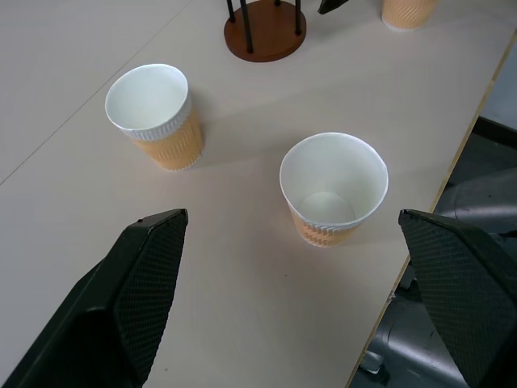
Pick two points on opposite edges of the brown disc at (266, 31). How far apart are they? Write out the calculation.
True size ≈ 10.6 cm
Edge pixels: (224, 31), (305, 31)
Size in the image = 305 − 224 = 81 px
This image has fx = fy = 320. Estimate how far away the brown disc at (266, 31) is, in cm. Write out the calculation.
Depth = focal length × true size / size in the image = 320 × 10.6 / 81 = 41.9 cm
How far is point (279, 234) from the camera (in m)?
0.303
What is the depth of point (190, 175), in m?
0.341
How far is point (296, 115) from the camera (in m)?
0.354
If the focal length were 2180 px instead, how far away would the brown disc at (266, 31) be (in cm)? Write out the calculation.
Depth = focal length × true size / size in the image = 2180 × 10.6 / 81 = 285.3 cm
